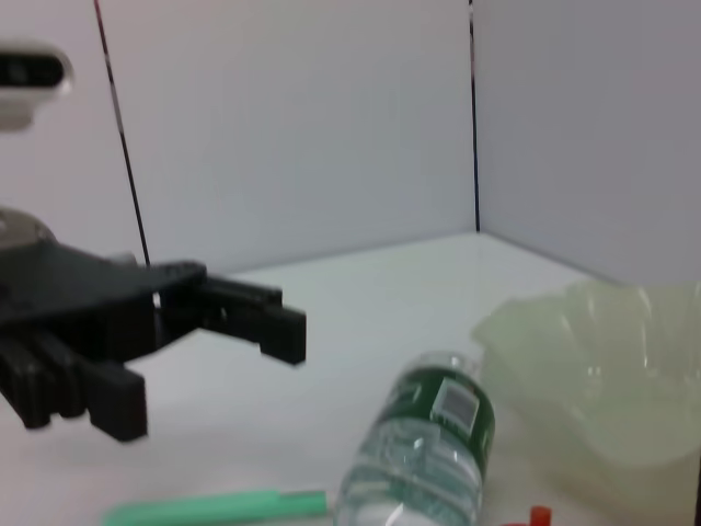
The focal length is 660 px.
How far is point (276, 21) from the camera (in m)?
0.696
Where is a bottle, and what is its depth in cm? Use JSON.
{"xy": [420, 465], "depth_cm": 28.6}
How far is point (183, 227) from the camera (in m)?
0.728
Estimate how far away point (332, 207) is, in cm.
77.4
